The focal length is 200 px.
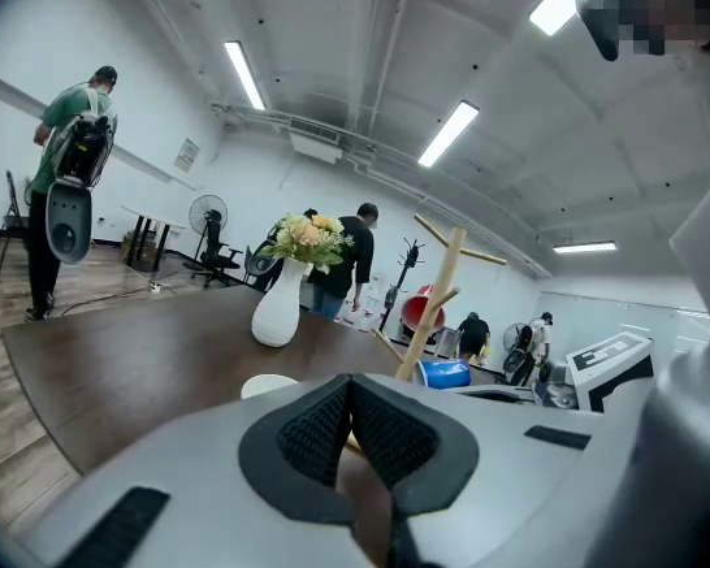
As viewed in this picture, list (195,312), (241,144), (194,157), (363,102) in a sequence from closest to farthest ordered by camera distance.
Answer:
(195,312)
(363,102)
(194,157)
(241,144)

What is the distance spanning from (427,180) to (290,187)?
261.6cm

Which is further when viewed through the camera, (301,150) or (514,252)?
(514,252)

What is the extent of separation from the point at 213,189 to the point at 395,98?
142.61 inches

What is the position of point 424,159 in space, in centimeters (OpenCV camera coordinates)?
(93.8, -165.1, 227.3)

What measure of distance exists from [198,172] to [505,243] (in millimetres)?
6205

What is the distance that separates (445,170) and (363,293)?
289.2cm

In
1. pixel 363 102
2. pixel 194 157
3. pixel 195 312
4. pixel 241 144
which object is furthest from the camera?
pixel 241 144

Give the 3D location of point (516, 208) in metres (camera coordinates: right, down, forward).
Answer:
(3.443, -1.562, 3.352)

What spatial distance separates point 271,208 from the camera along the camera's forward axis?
3.313 m

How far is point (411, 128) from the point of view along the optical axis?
100.83 inches

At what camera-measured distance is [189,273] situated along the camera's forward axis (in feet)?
8.659

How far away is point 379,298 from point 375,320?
1.362 ft

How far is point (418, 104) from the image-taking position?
2074mm

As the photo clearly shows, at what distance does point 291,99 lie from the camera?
241.6cm

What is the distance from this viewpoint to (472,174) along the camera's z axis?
3163 mm

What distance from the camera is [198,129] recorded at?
2331 mm

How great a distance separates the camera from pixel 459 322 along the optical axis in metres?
3.759

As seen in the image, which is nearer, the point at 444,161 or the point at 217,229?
the point at 217,229

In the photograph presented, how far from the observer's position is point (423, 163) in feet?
7.722

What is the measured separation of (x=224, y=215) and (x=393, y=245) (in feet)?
10.295

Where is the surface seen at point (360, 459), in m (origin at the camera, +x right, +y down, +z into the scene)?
(0.009, 0.224, 0.204)

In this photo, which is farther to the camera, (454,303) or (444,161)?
(454,303)
